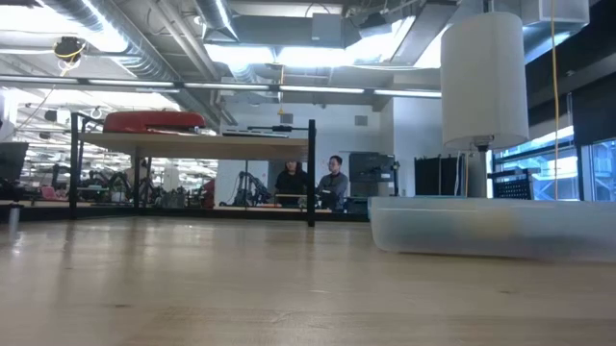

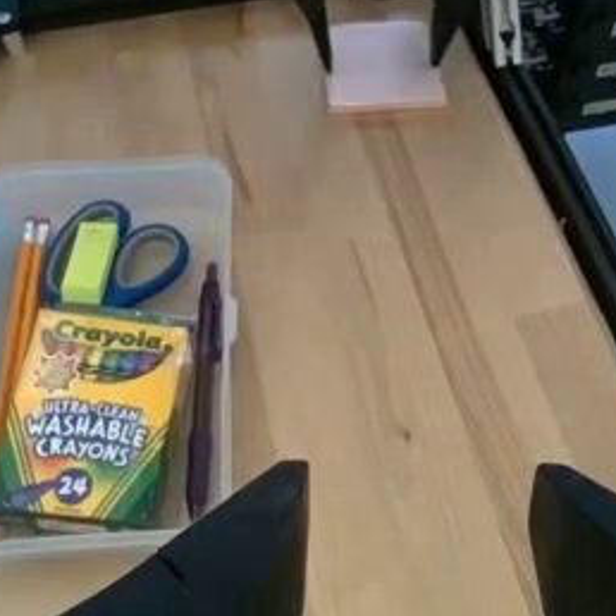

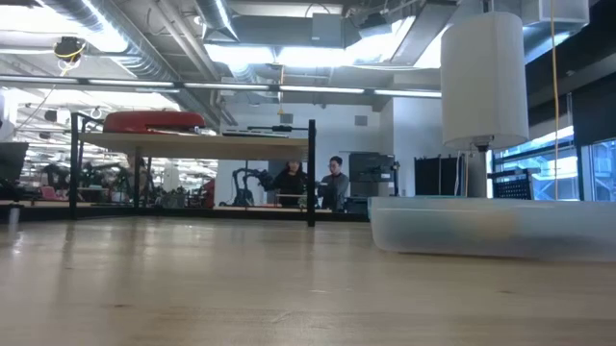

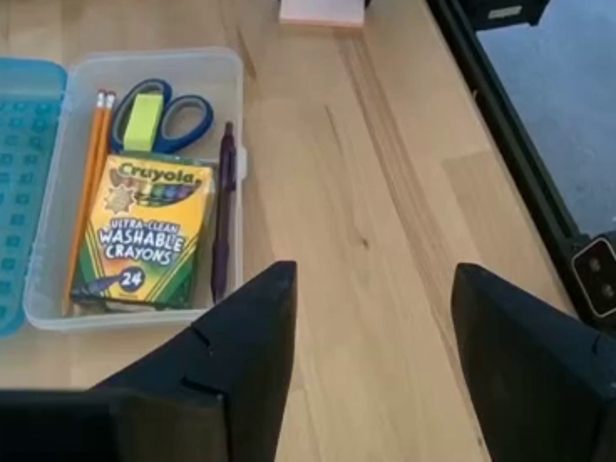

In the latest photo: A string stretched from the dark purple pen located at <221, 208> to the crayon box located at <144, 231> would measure 5.5 centimetres.
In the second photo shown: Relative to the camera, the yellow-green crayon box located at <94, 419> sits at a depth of 34.7 centimetres.
